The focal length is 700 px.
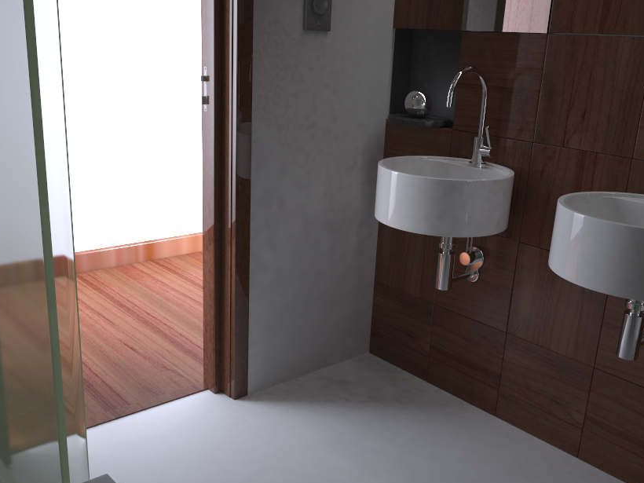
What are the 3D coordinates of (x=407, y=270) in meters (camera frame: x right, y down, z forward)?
(0.32, 0.11, 2.63)

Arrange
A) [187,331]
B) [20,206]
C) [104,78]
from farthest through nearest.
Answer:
1. [104,78]
2. [187,331]
3. [20,206]

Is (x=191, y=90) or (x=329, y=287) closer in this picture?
(x=329, y=287)

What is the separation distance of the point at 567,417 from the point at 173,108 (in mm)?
2573

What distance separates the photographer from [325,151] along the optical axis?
8.00ft

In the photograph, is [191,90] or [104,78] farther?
[191,90]

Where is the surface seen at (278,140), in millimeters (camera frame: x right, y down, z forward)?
(-143, -331, 2294)

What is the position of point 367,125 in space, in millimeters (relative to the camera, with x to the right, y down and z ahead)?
(164, -421, 2540)

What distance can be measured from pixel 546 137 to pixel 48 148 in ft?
4.96

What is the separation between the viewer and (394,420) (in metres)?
2.35

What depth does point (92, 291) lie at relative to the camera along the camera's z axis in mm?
3374

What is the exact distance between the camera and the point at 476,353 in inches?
95.7

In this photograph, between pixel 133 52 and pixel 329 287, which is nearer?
pixel 329 287

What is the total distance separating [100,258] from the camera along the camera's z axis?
3672mm

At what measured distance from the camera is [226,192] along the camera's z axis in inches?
89.2

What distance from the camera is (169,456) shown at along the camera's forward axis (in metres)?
2.09

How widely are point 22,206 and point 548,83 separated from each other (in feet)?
5.14

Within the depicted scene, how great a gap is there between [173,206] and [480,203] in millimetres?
2321

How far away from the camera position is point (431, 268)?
253cm

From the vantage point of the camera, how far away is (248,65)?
2149 mm

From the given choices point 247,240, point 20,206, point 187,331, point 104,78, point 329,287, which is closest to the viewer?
point 20,206

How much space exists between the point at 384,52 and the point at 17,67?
169 cm

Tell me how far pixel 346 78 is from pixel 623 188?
0.99 meters
